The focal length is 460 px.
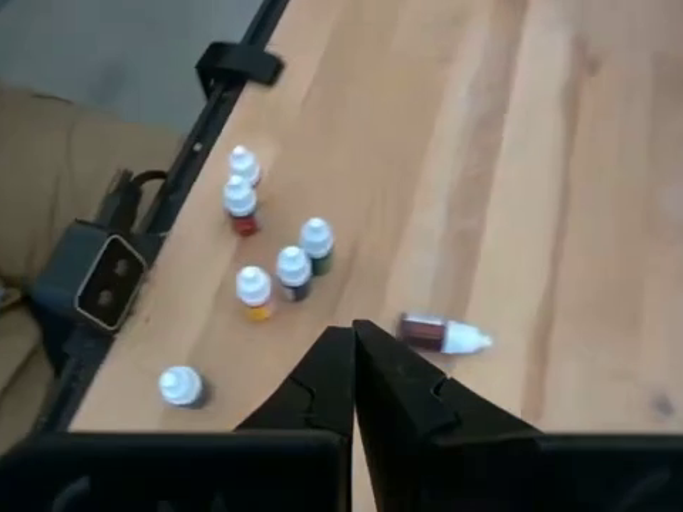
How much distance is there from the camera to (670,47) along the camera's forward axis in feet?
1.177

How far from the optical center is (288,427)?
59 millimetres

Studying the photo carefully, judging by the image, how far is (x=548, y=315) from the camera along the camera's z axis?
26.9 cm

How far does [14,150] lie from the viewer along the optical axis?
0.542 meters

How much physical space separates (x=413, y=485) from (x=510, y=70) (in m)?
0.344

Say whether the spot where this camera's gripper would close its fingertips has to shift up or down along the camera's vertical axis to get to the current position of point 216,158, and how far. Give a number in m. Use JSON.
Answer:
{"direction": "up", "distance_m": 0.084}

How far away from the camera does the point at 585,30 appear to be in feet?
1.193

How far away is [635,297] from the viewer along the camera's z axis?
10.83 inches

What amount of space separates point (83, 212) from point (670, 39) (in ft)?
1.954

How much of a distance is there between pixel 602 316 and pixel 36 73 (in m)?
1.618

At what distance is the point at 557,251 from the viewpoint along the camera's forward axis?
285 mm

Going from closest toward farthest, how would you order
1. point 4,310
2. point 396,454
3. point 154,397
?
point 396,454, point 154,397, point 4,310

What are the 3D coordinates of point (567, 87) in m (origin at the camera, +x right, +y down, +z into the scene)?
(0.160, -0.120, 0.339)

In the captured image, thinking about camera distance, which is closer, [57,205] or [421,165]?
[421,165]

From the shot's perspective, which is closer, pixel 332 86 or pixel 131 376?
pixel 131 376

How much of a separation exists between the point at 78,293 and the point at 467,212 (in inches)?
8.83

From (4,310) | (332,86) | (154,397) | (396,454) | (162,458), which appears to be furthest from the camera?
(4,310)

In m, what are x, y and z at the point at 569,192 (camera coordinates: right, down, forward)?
(0.144, -0.040, 0.303)

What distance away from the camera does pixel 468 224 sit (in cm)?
29.1

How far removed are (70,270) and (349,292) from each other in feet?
0.482

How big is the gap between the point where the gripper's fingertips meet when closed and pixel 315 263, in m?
0.150

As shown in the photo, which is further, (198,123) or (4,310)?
(4,310)

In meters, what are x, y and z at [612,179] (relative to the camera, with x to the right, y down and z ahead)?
(0.173, -0.049, 0.308)

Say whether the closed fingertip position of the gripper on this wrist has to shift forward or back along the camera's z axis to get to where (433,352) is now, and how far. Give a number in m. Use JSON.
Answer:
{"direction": "forward", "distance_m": 0.146}

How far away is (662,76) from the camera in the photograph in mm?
347

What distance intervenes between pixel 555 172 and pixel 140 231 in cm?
26.9

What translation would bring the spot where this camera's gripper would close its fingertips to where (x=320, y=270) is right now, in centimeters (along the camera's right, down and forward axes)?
(-1.5, -1.0, 15.8)
